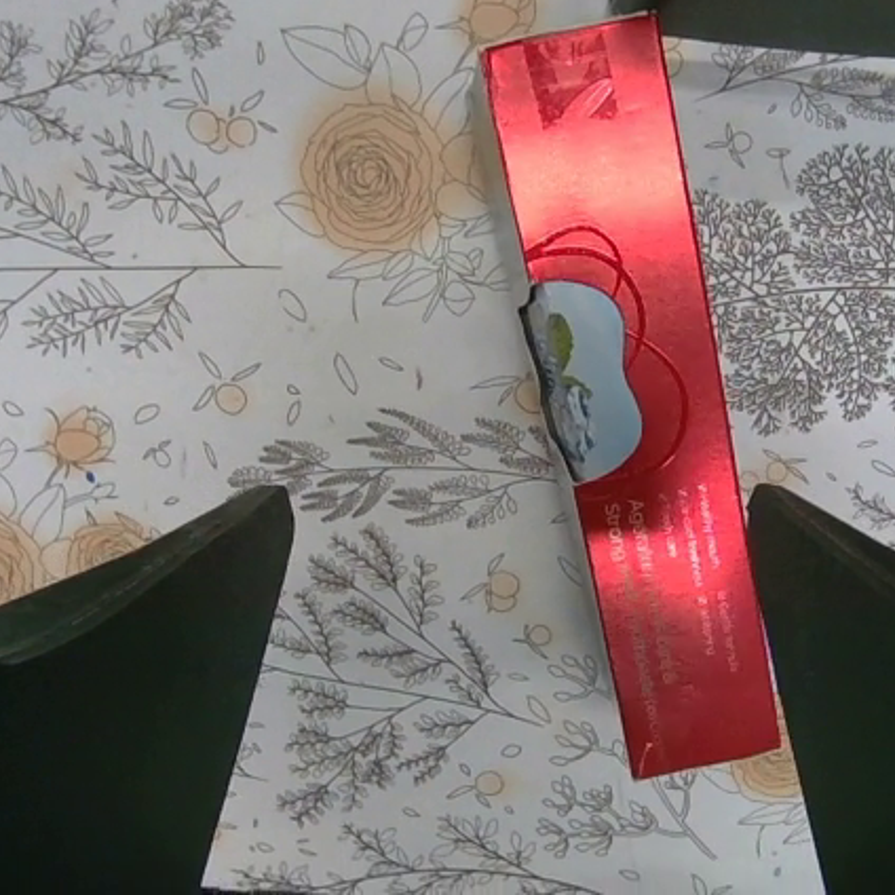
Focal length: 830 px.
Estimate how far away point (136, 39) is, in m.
0.22
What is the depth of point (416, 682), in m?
0.26
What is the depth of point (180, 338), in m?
0.24
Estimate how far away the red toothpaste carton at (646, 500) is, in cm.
20.2
